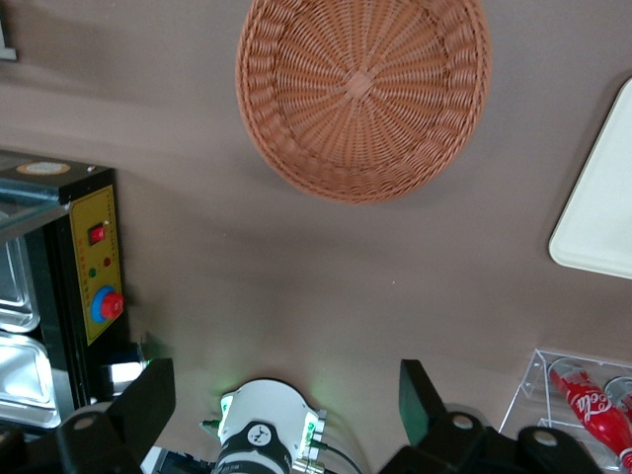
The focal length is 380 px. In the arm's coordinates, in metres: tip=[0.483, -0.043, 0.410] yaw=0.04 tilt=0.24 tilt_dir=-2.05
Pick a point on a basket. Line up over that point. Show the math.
Basket: at (362, 93)
Where the gripper would land: (341, 177)
Error right in the picture: about 0.025 m
Error up in the picture: about 0.105 m
Picture right, in the arm's axes = (cos(yaw), sin(yaw)) = (cos(0.04), sin(0.04)) = (0.999, 0.040)
Picture up, in the arm's axes = (-sin(yaw), cos(yaw)) = (-0.040, 0.999)
Move = error right * picture right + error up * picture up = 0.025 * (0.999, 0.040) + 0.105 * (-0.040, 0.999) = (0.021, 0.106) m
Target = tip + move = (0.483, -0.043) + (0.021, 0.106) = (0.504, 0.063) m
Distance to move = sqrt(0.021^2 + 0.106^2) = 0.108 m
Lined up already (within 0.02 m)? 0.108 >= 0.02, so no
